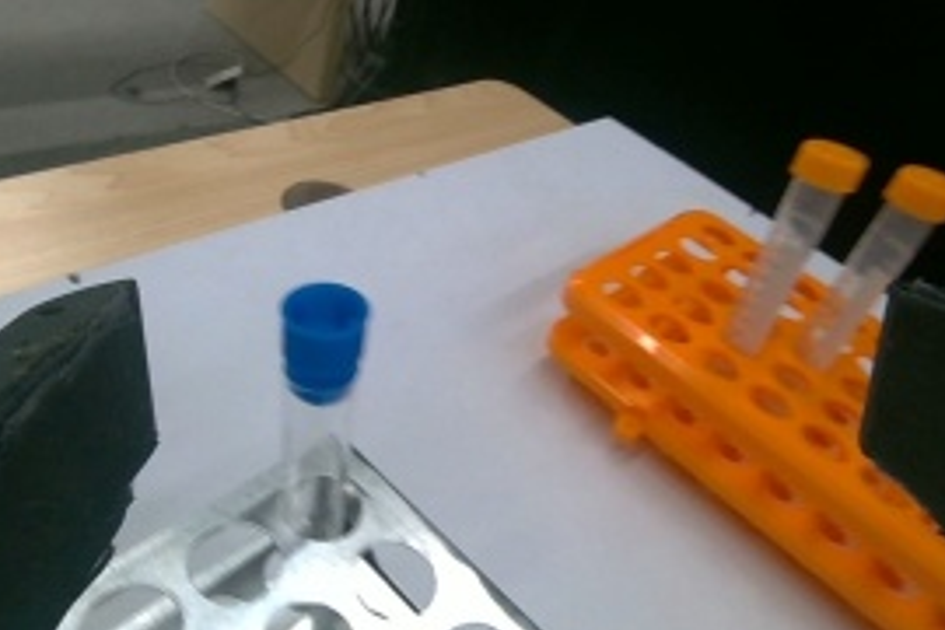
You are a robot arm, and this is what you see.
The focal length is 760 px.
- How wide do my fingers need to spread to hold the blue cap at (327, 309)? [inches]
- 0.6 in
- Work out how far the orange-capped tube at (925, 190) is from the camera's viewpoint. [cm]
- 25.5 cm
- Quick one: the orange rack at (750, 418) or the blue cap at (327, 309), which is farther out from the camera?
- The orange rack
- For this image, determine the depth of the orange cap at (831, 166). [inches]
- 10.0 in
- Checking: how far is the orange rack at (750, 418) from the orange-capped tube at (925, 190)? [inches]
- 3.8 in
